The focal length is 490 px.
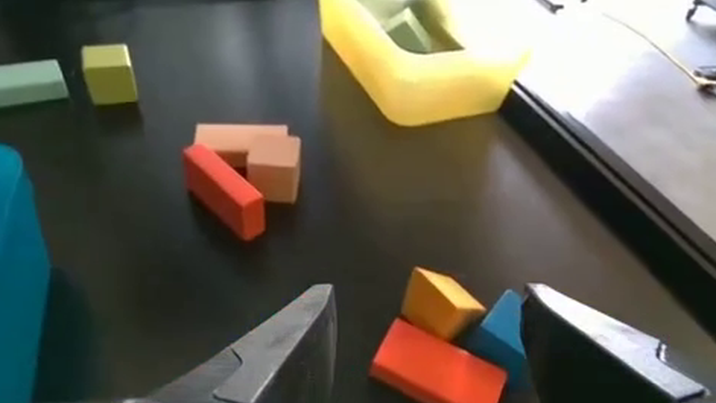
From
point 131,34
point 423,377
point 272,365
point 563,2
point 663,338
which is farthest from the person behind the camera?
point 563,2

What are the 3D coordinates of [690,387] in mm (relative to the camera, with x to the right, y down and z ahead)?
(42, 23, 58)

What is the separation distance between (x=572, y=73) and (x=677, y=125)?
0.53m

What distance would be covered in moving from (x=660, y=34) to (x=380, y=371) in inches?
127.76

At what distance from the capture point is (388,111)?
1.305 ft

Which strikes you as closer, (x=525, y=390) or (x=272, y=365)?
(x=272, y=365)

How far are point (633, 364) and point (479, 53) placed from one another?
33.7cm

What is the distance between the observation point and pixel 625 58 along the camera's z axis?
2.56m

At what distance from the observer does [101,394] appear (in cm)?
22.7

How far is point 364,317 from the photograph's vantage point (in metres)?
0.27

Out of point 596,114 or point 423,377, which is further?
point 596,114

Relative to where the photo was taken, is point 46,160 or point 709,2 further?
point 709,2

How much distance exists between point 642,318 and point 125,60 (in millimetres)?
388

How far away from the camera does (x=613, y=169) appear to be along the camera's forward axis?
1.179 feet

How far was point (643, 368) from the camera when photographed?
0.208 feet

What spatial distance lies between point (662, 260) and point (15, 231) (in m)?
0.36

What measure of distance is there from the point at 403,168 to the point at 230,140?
0.12 meters

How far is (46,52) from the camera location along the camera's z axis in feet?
1.35

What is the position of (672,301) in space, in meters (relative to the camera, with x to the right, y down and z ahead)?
(0.202, 0.064, 0.301)

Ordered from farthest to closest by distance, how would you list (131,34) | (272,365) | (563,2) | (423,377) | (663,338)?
1. (563,2)
2. (131,34)
3. (663,338)
4. (423,377)
5. (272,365)

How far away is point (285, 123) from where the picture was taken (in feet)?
1.26

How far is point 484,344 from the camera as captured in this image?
238 mm

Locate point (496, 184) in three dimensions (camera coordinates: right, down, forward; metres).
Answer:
(0.104, -0.012, 0.363)
